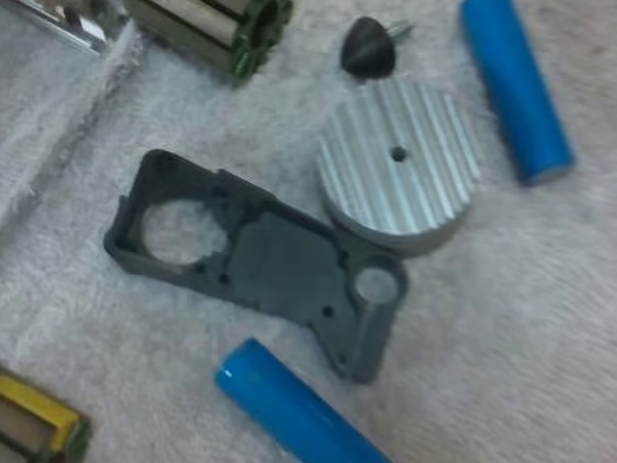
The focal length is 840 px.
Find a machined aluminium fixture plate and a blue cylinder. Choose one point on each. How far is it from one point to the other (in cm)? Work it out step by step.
Machined aluminium fixture plate: at (397, 150), depth ≈ 24.3 cm
Blue cylinder: at (495, 32), depth ≈ 26.4 cm
Difference in the image plane ≈ 5.1 cm
Depth difference = 26.4 - 24.3 = 2.1 cm
Straight-line distance = sqrt(difference in the image plane^2 + depth difference^2) = sqrt(5.1^2 + 2.1^2) = 5.5 cm
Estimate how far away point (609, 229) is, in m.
0.27
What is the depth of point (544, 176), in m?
0.26
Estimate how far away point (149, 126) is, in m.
0.27
